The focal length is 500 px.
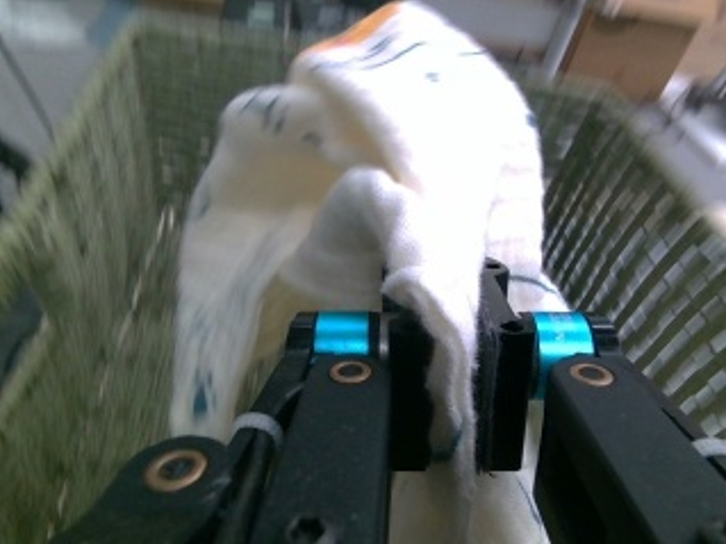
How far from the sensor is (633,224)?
241 mm

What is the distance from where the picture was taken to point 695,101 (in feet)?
7.331

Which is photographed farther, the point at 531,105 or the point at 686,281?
the point at 531,105

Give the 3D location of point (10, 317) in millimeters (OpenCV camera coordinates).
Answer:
(-104, 13, 152)

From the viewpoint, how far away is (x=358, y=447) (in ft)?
0.190

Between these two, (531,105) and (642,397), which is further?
(531,105)

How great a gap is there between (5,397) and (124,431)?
7.4cm

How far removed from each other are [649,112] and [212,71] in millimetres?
2495

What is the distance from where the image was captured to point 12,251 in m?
0.143

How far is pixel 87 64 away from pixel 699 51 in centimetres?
276.9

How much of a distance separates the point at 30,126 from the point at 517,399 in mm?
1796

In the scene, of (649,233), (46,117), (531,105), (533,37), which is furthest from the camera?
(533,37)

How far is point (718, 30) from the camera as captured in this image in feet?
7.590

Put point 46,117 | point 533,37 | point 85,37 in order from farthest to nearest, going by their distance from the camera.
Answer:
point 85,37, point 533,37, point 46,117

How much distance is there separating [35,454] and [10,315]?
5.7 centimetres

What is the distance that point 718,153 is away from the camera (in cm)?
195.2

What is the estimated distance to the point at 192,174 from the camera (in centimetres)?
30.5

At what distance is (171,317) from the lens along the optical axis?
269mm

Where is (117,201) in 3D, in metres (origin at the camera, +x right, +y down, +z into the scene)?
(-0.111, -0.032, 0.230)

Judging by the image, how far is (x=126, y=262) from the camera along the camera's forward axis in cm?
25.4

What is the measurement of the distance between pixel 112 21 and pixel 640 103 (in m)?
2.356

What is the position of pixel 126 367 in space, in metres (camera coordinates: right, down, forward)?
(-0.113, 0.046, 0.244)

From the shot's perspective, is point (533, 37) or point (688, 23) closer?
point (533, 37)
